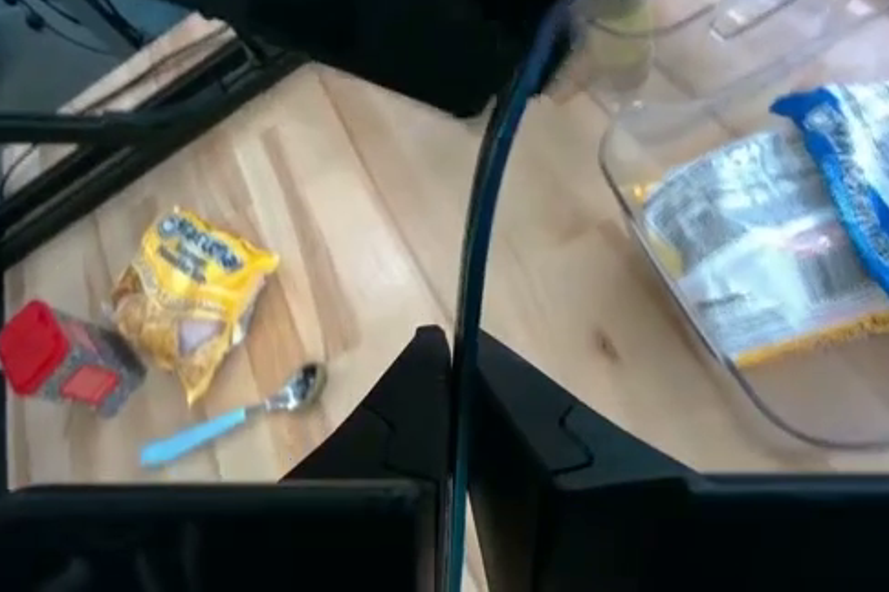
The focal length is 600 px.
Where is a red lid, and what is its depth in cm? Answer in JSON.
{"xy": [32, 345], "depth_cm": 40.5}
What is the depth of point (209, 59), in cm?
57.8
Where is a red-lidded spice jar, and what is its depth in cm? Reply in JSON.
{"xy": [68, 360], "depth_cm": 40.2}
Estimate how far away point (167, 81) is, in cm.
61.4
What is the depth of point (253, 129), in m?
0.539
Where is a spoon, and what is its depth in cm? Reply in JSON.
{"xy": [301, 391], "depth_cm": 39.3}
